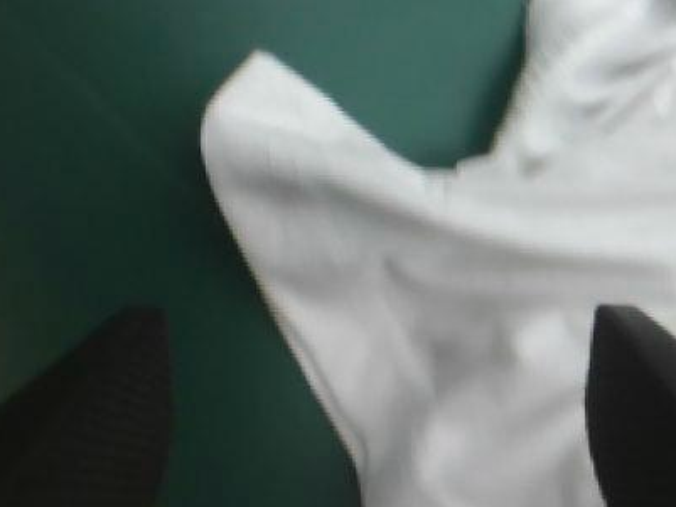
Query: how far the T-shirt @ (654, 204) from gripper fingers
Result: around 13.0 centimetres
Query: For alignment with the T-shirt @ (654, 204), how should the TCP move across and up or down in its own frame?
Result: right by 7.4 centimetres / down by 2.3 centimetres
